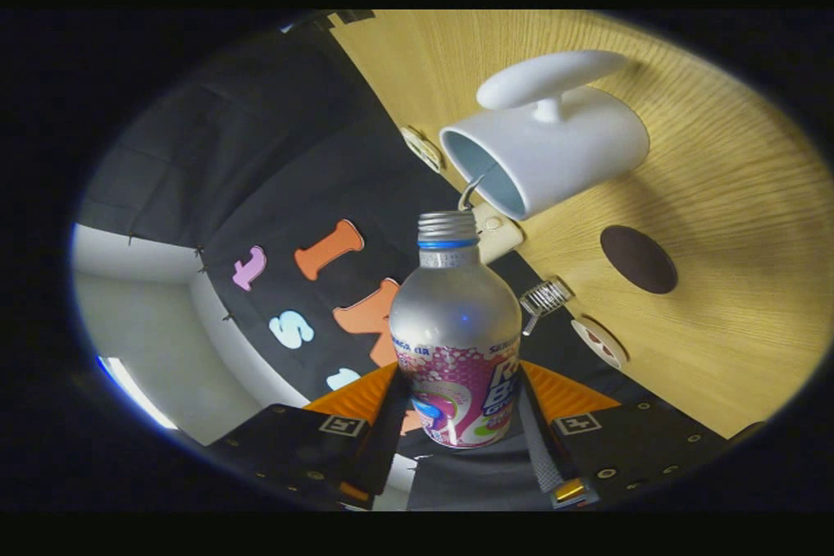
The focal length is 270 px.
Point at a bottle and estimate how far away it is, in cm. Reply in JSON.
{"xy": [455, 316], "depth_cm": 10.1}
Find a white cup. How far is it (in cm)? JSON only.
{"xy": [557, 139], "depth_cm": 9.9}
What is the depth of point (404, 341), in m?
0.11
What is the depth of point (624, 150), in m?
0.10
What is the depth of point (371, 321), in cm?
81.1
